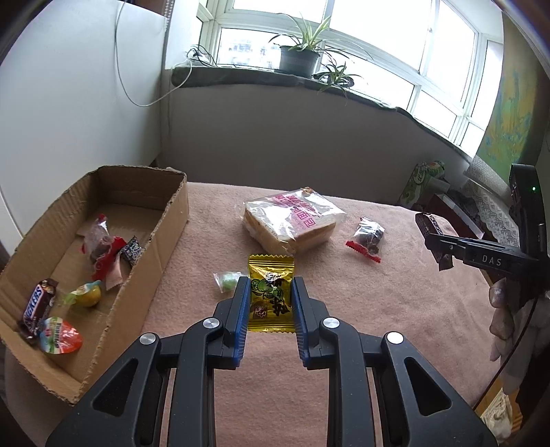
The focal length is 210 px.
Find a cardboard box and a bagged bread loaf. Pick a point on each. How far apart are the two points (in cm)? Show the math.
Cardboard box: pixel (144, 202), depth: about 25.8 cm
Bagged bread loaf: pixel (291, 222), depth: about 23.9 cm
Offset in the image plane: about 20.4 cm
Depth offset = 25.8 - 23.9 = 1.9 cm
Straight-line distance = sqrt(offset in the image plane^2 + depth offset^2) = sqrt(20.4^2 + 1.9^2) = 20.5 cm
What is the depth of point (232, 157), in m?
0.740
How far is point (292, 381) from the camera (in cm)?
14.3
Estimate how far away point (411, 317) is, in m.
0.205
